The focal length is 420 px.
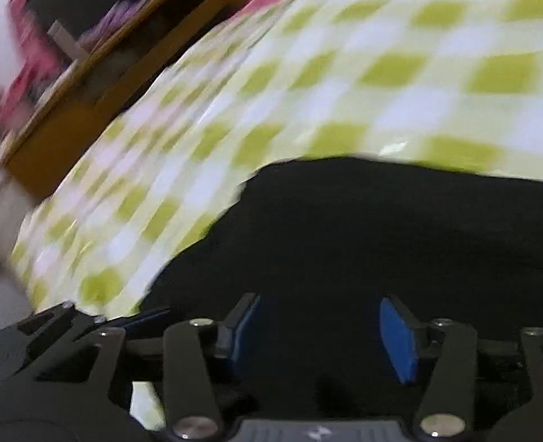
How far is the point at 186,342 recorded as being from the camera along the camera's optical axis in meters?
0.084

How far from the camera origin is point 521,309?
0.142 meters

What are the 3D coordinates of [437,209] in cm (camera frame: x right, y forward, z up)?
(8.4, 20.3, 0.5)

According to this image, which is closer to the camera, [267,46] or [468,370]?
[468,370]

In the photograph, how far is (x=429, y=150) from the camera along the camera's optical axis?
0.267 meters

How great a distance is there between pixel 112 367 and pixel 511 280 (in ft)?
0.525

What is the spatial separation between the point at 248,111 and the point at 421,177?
1.001 feet

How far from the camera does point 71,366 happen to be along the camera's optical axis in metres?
0.071

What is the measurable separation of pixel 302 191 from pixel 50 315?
0.578 ft

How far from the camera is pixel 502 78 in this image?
0.271m

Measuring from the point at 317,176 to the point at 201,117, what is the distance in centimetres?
35.5

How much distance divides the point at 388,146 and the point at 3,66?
1714mm

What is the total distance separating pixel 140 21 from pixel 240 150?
45.82 inches

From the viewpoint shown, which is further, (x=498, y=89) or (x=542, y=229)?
(x=498, y=89)

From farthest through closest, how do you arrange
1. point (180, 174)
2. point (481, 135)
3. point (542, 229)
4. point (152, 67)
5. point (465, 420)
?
point (152, 67), point (180, 174), point (481, 135), point (542, 229), point (465, 420)

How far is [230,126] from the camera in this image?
0.498m

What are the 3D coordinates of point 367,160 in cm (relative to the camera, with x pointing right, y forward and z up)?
(6.1, 26.4, 3.9)

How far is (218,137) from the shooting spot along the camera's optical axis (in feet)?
1.645

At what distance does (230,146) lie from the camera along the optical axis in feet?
1.513

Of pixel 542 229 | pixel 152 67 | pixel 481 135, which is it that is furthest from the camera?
pixel 152 67

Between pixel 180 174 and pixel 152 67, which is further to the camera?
pixel 152 67

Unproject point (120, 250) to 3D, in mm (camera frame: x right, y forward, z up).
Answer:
(-189, 503, -37)

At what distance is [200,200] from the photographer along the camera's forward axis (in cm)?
43.6
